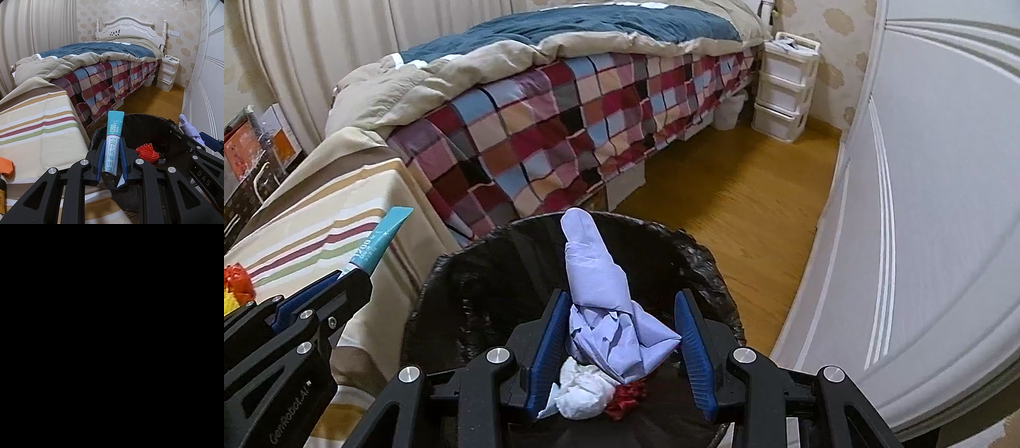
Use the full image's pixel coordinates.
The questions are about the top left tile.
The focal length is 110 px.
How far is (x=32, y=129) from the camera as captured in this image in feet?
0.563

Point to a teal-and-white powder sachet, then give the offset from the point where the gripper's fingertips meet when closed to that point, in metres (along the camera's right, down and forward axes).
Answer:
[114, 138], offset (0.003, -0.010, -0.011)

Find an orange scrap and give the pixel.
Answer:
(7, 166)

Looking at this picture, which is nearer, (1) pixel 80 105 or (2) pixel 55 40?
(1) pixel 80 105

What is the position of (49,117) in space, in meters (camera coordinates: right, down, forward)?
(-0.134, 0.012, 0.197)

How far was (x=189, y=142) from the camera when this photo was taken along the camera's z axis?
0.119m

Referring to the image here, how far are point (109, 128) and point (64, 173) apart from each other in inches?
2.93

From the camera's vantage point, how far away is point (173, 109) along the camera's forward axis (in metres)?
1.258

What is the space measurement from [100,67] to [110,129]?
0.527 metres

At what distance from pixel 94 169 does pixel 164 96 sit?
64.94 inches

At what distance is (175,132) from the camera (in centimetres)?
26.8

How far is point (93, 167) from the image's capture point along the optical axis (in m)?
0.074

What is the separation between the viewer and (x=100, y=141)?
24.8 centimetres

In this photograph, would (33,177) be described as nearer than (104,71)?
Yes

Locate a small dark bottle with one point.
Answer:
(0, 194)

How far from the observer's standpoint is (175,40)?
1.275m

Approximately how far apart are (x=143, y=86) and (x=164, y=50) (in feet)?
2.799

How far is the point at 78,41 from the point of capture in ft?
6.667

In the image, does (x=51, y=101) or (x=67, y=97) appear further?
(x=67, y=97)

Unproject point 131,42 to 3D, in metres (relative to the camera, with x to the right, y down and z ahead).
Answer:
(0.301, -1.095, 1.384)

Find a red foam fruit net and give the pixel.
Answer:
(147, 152)

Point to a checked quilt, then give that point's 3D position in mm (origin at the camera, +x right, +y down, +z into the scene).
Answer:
(104,83), at (-46, -179, 635)
